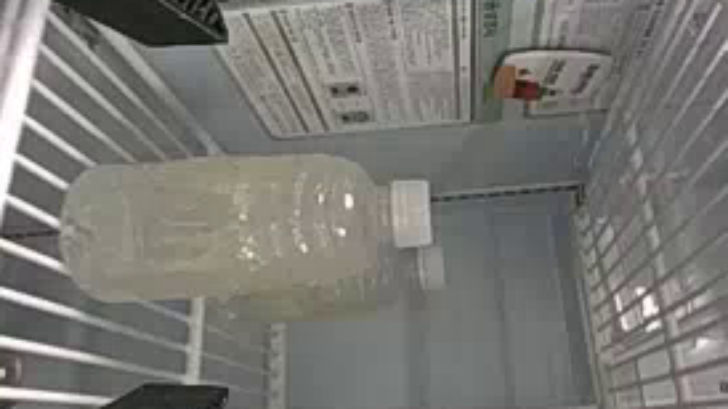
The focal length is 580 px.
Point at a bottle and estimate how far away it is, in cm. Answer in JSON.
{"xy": [208, 227], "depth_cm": 24.0}
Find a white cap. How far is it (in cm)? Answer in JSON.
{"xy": [413, 235], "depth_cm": 26.0}
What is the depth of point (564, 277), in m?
0.534
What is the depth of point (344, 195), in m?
0.253
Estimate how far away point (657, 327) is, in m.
0.348
